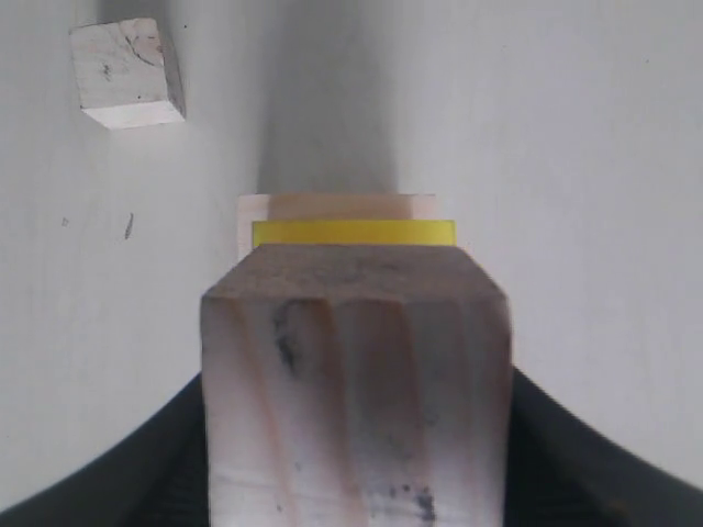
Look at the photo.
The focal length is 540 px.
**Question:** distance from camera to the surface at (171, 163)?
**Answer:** 30.5 centimeters

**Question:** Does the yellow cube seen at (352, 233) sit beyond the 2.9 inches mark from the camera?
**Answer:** yes

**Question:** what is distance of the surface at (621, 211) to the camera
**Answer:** 32.8 centimeters

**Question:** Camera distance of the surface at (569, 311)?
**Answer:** 32.1 centimeters

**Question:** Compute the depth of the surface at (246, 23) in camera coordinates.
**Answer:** 31.4 centimeters

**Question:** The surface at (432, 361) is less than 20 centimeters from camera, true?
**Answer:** yes

